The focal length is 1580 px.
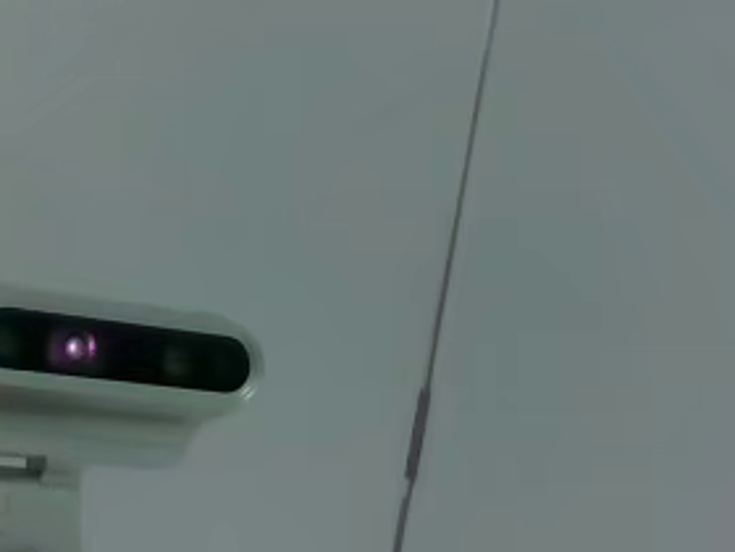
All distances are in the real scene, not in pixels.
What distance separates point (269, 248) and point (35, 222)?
111mm

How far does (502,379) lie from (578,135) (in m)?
0.118

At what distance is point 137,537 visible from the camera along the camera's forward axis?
0.750 meters

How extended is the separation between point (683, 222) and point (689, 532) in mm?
145

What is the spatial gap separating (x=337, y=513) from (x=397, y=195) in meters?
0.153

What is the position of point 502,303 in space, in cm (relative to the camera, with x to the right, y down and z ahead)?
(6.3, 1.3, 74.5)

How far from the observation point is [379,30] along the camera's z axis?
0.738 metres

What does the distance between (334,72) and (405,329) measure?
12.4 centimetres

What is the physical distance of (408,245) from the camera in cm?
74.3

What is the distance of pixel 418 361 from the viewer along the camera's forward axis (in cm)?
74.6

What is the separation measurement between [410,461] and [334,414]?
4.2 cm

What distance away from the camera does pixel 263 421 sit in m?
0.747

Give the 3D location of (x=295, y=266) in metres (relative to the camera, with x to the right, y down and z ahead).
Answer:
(-0.034, -0.004, 0.743)

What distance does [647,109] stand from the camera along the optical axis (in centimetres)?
74.1

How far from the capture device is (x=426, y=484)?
29.51 inches

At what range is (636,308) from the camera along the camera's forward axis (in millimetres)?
746

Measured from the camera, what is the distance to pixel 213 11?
2.418 ft

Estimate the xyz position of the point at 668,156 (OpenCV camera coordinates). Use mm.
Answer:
(137, -54, 742)
